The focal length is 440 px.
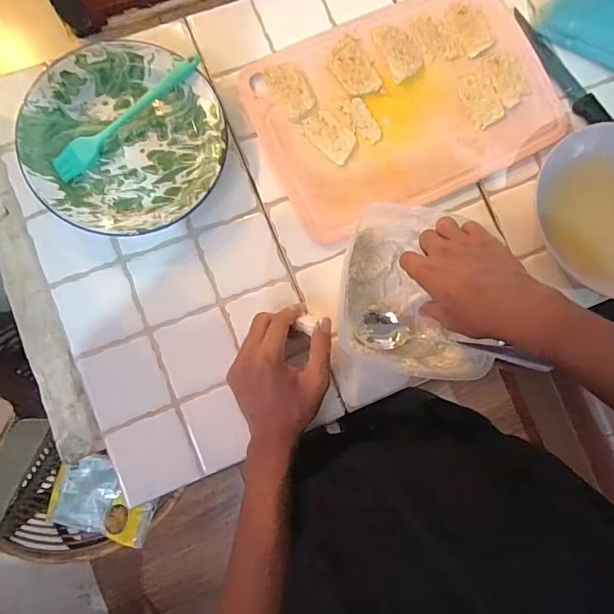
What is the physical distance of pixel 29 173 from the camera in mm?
451

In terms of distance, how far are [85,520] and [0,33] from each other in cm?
171.4

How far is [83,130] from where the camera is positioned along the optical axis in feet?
1.59

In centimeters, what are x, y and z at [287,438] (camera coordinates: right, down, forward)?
(-1.8, 12.5, 41.5)

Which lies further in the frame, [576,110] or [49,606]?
[49,606]

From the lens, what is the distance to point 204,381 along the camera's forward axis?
0.47 m

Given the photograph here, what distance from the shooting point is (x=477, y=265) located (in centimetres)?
37.9

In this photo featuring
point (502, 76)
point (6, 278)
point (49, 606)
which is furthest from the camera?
point (49, 606)

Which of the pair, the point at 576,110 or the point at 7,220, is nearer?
the point at 7,220

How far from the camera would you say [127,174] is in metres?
0.48

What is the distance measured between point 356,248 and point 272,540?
0.959 ft

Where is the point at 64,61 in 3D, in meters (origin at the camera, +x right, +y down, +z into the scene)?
(-0.259, -0.263, 0.463)

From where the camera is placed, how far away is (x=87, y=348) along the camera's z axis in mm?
452

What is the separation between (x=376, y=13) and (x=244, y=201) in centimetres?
28.2

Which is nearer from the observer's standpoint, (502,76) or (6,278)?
(6,278)

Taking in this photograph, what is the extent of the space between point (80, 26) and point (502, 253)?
1558 millimetres

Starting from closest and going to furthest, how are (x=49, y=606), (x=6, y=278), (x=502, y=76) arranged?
(x=6, y=278), (x=502, y=76), (x=49, y=606)

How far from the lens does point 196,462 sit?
458 mm

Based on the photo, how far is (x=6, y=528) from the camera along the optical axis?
87.7cm

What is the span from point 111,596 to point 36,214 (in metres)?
1.28

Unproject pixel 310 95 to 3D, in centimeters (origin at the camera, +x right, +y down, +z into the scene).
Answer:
(0.3, -24.2, 50.2)

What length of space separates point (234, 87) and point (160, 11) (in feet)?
4.20

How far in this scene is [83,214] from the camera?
45.4 cm
